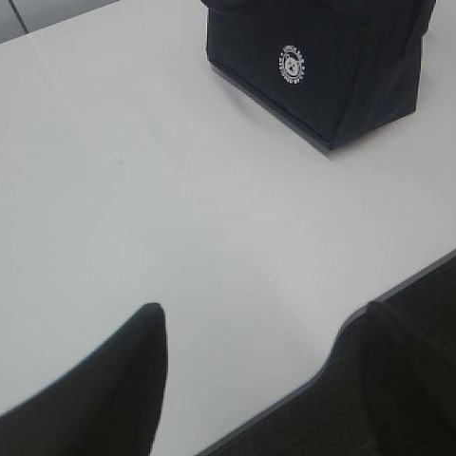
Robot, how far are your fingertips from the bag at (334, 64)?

about 305 millimetres

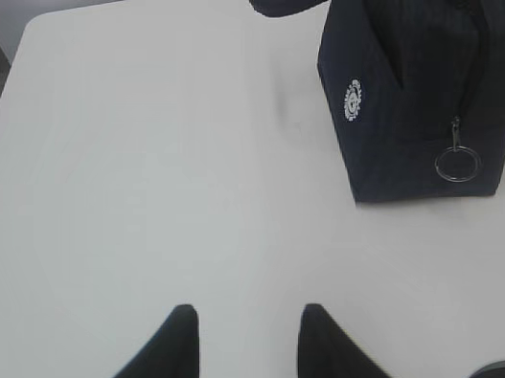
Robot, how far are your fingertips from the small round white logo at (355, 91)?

about 264 millimetres

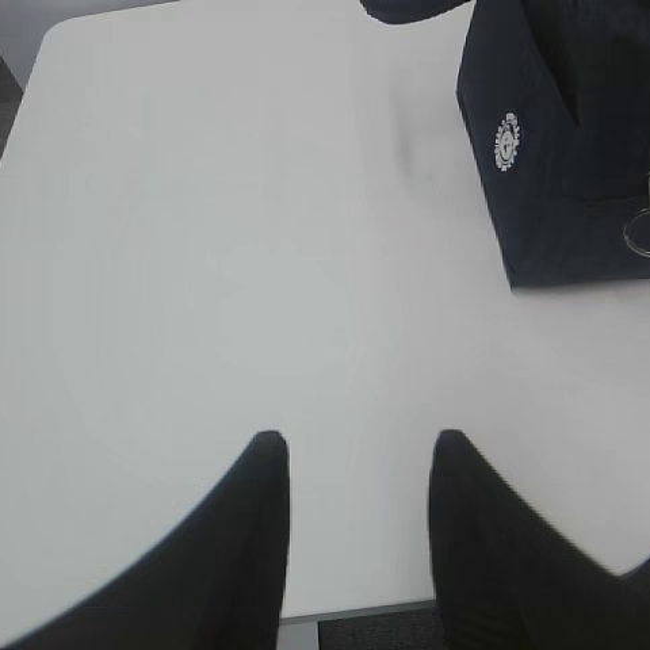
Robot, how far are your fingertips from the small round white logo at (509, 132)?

about 263 millimetres

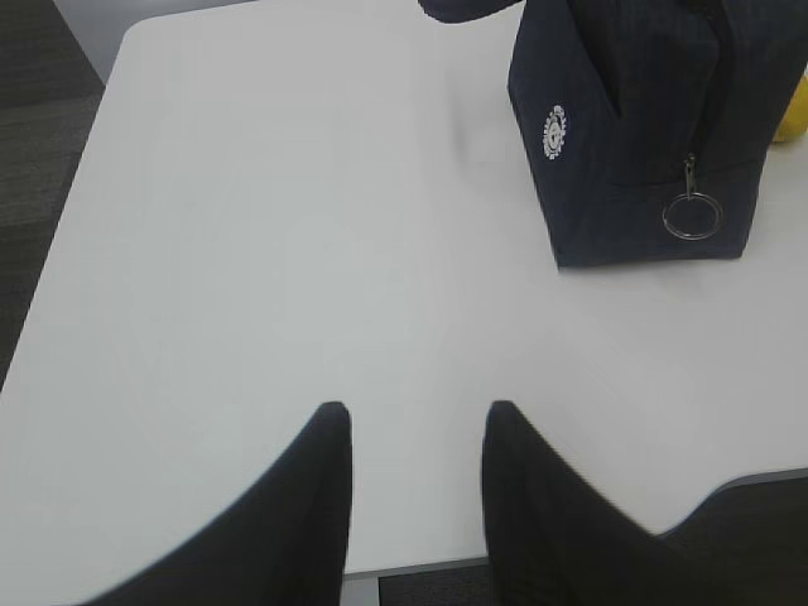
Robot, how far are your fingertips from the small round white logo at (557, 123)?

about 264 millimetres

